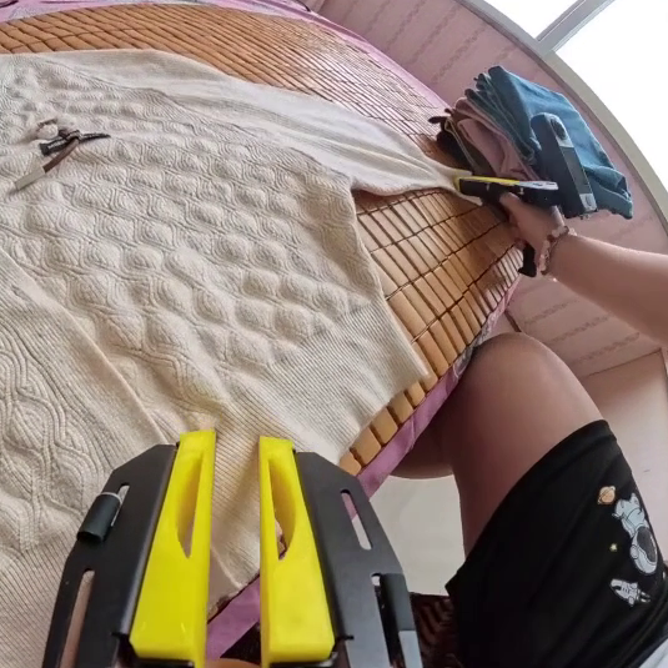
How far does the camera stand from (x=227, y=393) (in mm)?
200

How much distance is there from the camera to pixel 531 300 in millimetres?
1852

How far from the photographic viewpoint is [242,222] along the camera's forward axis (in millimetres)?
293

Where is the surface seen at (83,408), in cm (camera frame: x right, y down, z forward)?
(-13.7, 3.5, 15.7)

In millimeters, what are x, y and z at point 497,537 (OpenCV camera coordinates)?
(177, 187, 301)

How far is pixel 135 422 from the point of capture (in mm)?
167

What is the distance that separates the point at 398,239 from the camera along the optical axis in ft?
1.396

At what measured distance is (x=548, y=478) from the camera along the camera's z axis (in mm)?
297

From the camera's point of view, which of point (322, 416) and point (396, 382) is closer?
point (322, 416)

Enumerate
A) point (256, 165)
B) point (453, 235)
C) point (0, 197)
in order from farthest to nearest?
1. point (453, 235)
2. point (256, 165)
3. point (0, 197)

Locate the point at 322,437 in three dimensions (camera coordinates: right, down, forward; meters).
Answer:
(-0.006, 0.068, 0.227)

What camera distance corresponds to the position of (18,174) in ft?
0.686

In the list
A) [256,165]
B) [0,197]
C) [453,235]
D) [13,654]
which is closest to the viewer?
[13,654]

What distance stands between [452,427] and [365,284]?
23.2 centimetres

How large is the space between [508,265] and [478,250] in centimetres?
9.7

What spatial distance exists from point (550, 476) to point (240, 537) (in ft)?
0.974

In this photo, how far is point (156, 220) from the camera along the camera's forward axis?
0.829 feet

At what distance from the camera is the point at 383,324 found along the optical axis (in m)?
0.309

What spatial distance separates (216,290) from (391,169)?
0.379 meters

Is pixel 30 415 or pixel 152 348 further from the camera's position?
pixel 152 348

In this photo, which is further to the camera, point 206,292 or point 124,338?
point 206,292

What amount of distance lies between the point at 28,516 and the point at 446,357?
0.381 metres

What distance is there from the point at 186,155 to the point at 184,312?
0.184m
